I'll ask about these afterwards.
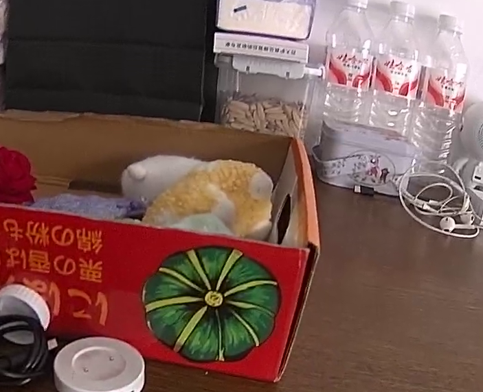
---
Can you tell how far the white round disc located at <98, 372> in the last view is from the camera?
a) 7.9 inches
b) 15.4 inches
a
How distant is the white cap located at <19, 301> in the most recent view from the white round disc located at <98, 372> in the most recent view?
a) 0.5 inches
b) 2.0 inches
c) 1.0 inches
b
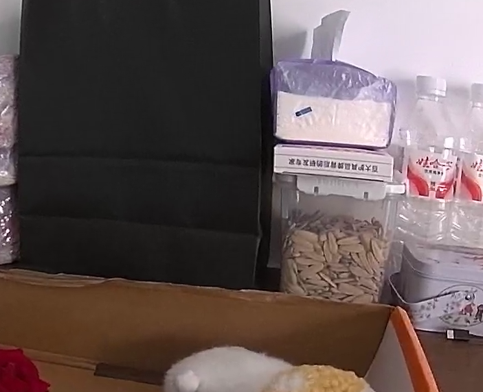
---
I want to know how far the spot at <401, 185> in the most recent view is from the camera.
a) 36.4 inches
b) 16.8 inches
b
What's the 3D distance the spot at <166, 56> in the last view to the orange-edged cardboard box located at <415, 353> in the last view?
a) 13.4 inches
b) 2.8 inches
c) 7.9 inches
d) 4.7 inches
a
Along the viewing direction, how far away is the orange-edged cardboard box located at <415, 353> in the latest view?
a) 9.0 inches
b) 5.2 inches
a
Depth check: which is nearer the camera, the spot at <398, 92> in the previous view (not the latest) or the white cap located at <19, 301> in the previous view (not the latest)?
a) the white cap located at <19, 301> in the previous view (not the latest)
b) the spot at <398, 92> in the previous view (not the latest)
a
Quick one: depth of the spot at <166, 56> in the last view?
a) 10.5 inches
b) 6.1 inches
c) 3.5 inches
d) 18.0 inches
d
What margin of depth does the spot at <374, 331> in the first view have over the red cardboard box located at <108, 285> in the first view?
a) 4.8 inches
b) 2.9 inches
b
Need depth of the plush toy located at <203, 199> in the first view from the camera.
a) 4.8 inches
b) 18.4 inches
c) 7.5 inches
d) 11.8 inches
d
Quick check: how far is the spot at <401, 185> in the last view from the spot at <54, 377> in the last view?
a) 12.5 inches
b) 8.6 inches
a
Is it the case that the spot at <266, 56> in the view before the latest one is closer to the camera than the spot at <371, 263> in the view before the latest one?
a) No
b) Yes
a
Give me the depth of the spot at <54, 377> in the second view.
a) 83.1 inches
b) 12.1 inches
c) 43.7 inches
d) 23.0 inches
b
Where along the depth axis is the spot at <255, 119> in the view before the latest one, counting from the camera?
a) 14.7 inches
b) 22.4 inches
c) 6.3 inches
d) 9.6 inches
b
